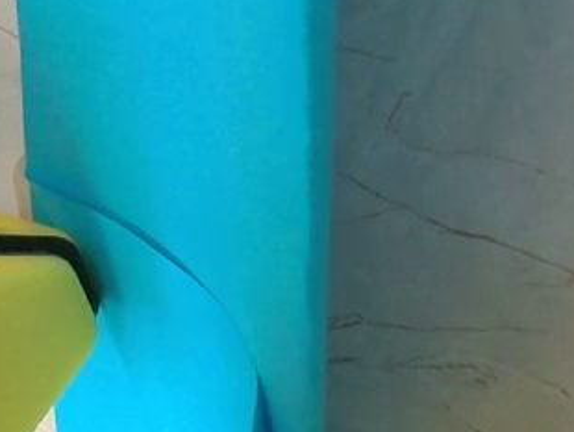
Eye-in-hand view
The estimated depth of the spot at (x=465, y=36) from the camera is 2.9 inches.
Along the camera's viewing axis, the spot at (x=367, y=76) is 3.2 inches out.
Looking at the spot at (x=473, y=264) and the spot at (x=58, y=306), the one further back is the spot at (x=58, y=306).
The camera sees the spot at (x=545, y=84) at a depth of 2.8 inches.
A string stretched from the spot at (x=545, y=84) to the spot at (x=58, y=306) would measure 2.8 inches.
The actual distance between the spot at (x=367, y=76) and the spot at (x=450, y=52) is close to 0.4 inches.
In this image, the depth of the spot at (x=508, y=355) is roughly 3.2 inches.
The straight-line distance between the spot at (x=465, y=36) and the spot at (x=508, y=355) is 1.4 inches.
